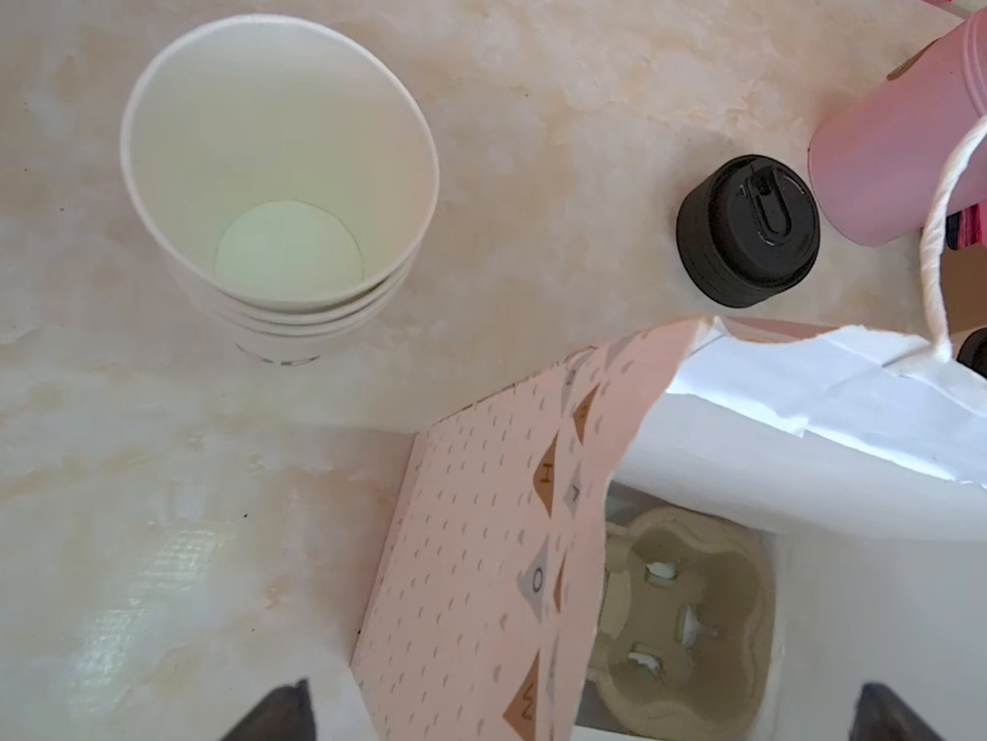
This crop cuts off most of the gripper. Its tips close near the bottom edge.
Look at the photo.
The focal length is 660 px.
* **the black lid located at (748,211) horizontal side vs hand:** Right
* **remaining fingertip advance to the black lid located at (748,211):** 13.1 inches
